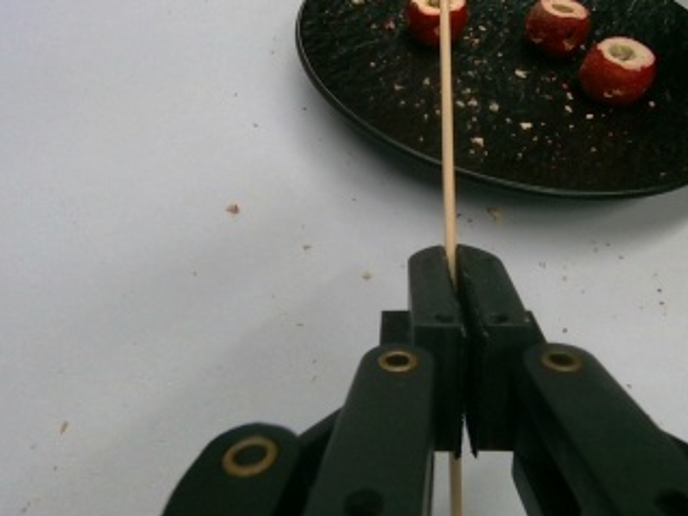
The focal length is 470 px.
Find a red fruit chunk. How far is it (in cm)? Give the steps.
Location: (617, 65)
Edge pixels: (601, 103), (633, 39)
Size in the image = √((633 - 601)² + (103 - 39)²) = 72 px
Real size ≈ 3.3 cm
Depth = focal length · real size / size in the image = 470 · 3.3 / 72 = 21.5 cm
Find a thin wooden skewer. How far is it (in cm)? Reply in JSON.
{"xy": [453, 268], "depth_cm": 10.2}
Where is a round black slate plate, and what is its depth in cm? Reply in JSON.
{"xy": [544, 143], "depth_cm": 19.0}
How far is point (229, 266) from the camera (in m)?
0.16
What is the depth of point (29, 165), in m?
0.18
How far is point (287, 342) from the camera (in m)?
0.14
